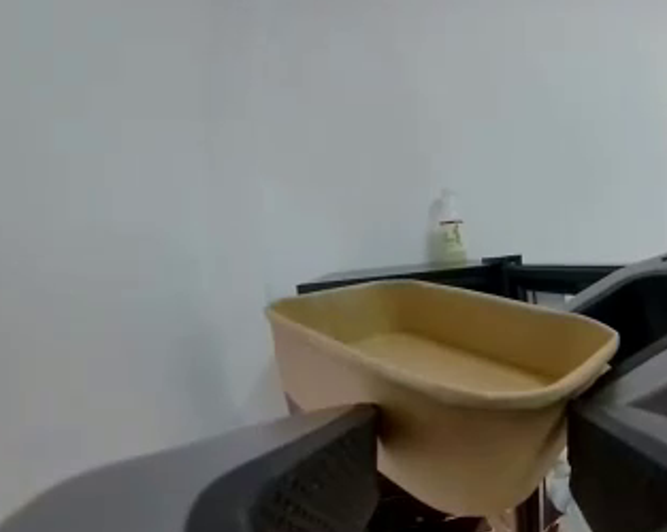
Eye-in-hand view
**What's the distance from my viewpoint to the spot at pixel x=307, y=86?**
about 883 mm

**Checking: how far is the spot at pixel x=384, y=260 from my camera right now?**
about 879 mm

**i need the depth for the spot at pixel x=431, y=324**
about 162 mm

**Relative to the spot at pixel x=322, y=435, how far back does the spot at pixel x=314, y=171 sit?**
about 823 mm

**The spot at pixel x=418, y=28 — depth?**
about 817 mm

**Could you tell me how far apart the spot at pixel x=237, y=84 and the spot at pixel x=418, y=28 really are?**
about 556 mm

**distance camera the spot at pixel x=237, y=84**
about 910 mm

